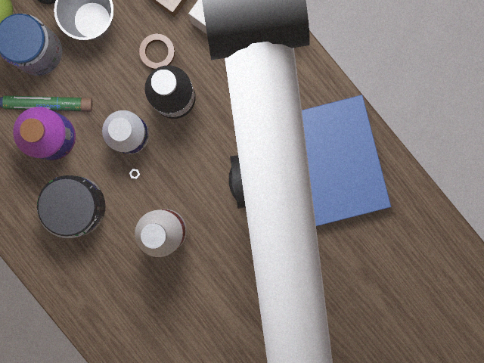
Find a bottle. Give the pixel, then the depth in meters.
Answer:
(170, 91), 1.485 meters

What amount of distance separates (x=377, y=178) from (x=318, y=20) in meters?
1.045

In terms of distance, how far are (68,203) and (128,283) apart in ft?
0.533

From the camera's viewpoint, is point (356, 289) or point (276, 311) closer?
point (276, 311)

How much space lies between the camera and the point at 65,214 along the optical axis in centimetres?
162.0

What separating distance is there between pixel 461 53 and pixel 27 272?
1.292 m

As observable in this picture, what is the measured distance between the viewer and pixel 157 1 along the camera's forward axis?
167.7 cm

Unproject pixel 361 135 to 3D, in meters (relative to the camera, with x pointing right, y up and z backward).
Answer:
(0.163, 0.062, -1.683)

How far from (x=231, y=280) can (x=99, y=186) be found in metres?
0.225

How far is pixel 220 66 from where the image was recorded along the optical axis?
171.7 centimetres

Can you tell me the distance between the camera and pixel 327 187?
1.682 metres

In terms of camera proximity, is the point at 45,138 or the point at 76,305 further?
the point at 76,305

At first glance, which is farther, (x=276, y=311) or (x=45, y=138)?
(x=45, y=138)

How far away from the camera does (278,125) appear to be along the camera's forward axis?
2.917 feet

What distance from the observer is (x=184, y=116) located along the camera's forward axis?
171.1 cm

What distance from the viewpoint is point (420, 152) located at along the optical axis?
2.665 m

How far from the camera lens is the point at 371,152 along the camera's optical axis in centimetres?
168.3

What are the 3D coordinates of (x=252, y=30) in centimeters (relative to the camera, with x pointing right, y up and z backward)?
(0.7, 10.5, -86.1)
